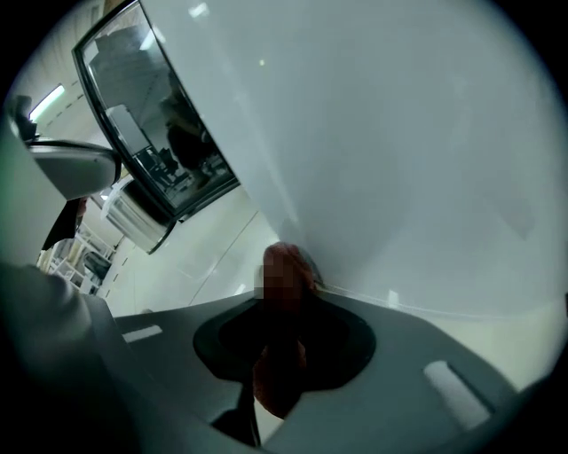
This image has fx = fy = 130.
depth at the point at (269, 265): 0.097 m
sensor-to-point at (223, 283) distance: 0.241 m
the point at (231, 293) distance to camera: 0.223 m
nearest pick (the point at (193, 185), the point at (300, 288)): the point at (300, 288)
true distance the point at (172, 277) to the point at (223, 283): 0.227 m
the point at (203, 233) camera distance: 0.383 m
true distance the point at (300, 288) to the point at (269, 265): 0.028 m
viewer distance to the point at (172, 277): 0.313 m
